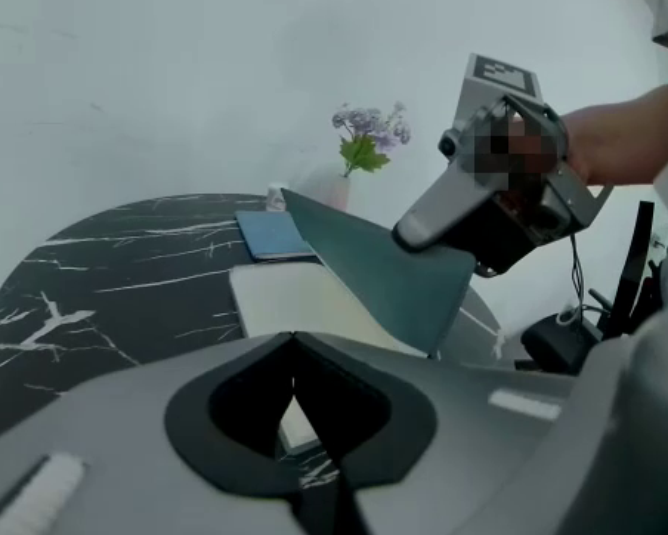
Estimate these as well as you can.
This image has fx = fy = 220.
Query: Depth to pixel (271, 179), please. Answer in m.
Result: 0.689 m.
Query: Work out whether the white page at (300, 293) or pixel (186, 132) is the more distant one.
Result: Looks like pixel (186, 132).
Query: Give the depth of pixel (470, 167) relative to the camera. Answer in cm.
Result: About 12.0 cm.
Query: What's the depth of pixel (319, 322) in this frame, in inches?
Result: I'd say 10.3 in.
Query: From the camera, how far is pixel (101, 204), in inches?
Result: The camera is 12.8 in from pixel (101, 204).
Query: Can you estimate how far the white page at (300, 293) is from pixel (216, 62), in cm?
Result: About 79.2 cm.
